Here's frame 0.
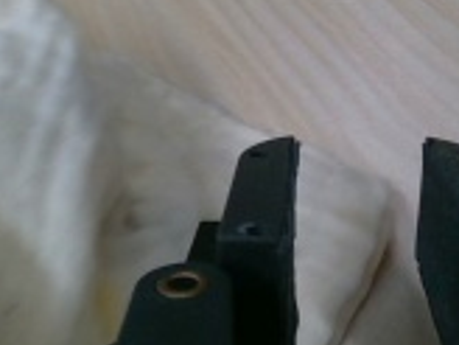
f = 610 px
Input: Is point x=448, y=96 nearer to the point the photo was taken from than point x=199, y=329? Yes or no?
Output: no
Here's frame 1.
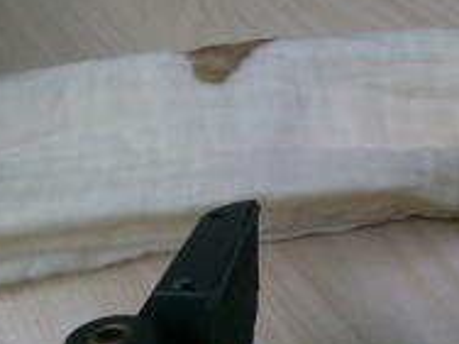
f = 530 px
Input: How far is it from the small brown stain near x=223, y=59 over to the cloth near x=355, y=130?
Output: From the small brown stain near x=223, y=59 to the cloth near x=355, y=130 it is 4.9 cm.
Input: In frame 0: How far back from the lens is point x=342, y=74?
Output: Point x=342, y=74 sits 15.4 cm from the camera.
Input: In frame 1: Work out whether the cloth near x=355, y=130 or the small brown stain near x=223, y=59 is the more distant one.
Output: Comparing how far the cloth near x=355, y=130 and the small brown stain near x=223, y=59 are from the camera, the farther is the small brown stain.
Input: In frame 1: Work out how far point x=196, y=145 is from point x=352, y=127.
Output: Measured in 3D, the distance from point x=196, y=145 to point x=352, y=127 is 4.2 cm.
